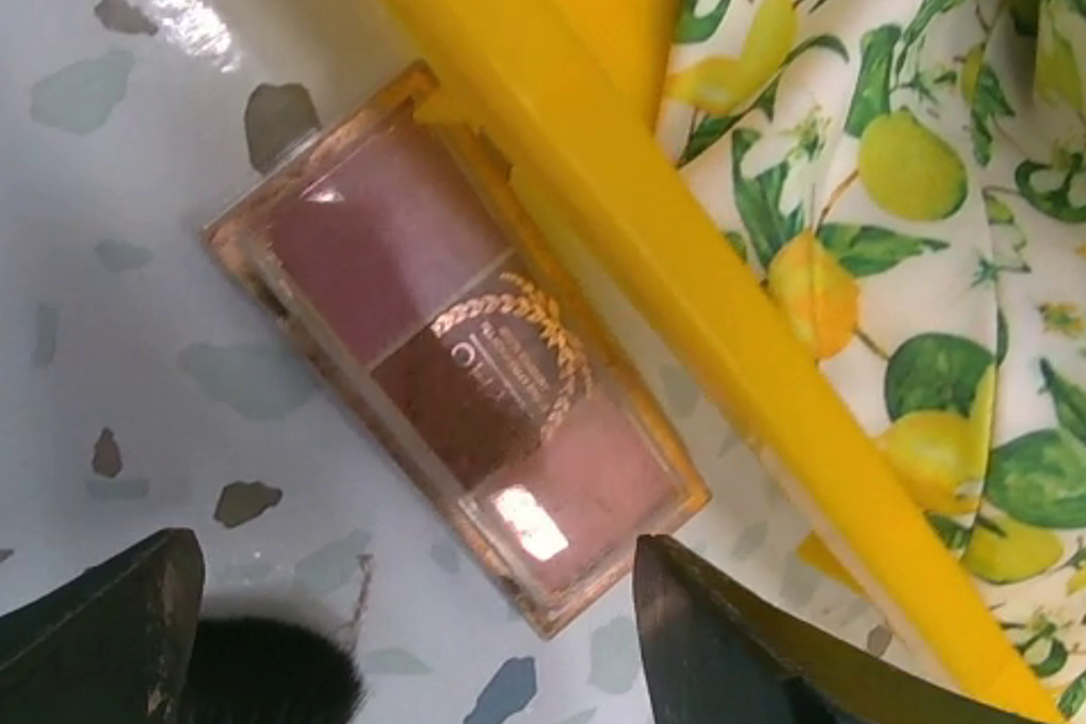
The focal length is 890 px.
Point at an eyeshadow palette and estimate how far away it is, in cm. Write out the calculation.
Pixel: (386, 243)
Opposite edges: (376, 435), (565, 272)
Size in the image = √((565 − 376)² + (435 − 272)²) = 250 px
True size ≈ 4.5 cm
Depth = focal length × true size ÷ size in the image = 890 × 4.5 ÷ 250 = 16.0 cm
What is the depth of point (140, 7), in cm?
13.6
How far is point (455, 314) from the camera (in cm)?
16.0
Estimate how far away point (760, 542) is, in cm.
20.6
